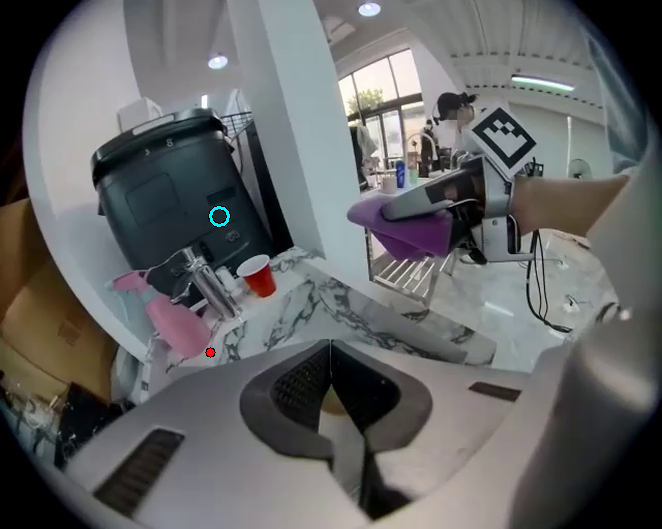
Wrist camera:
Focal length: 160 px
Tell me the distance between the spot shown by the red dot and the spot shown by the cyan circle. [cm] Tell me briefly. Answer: Straight line: 45.7 centimeters.
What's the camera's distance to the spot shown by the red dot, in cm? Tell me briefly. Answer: About 24.9 centimeters.
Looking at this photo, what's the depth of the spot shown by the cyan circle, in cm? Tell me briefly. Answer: It's about 48.8 centimeters away.
